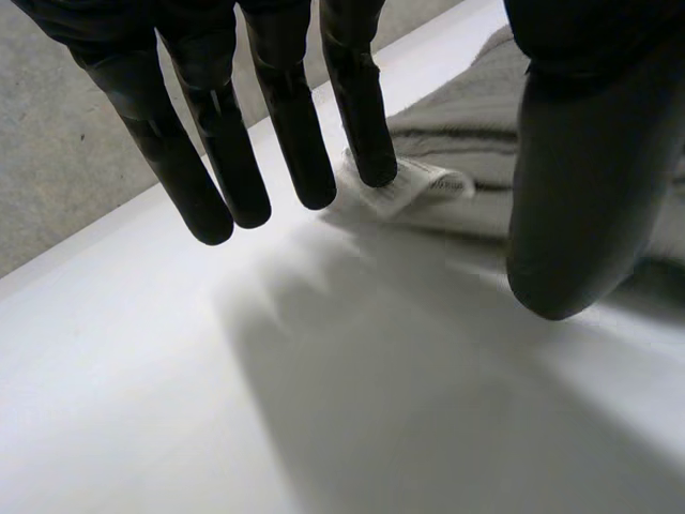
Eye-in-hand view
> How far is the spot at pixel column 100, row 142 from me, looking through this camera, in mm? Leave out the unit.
562
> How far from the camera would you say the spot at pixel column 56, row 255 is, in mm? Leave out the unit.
525
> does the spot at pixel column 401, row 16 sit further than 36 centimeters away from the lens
Yes.
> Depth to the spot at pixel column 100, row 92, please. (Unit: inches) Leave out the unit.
21.4
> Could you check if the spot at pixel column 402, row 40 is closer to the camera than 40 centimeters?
No.
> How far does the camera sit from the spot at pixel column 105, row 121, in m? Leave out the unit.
0.556
